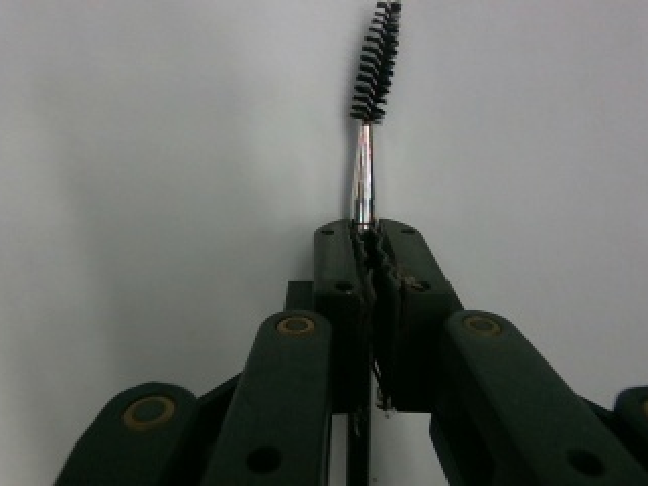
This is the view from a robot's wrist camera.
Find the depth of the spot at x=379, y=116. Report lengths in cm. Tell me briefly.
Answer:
About 10.7cm from the camera.
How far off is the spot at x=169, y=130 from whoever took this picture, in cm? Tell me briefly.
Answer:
It's roughly 10.9cm from the lens.
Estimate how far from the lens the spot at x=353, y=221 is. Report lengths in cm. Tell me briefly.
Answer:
Roughly 10.7cm from the viewpoint.
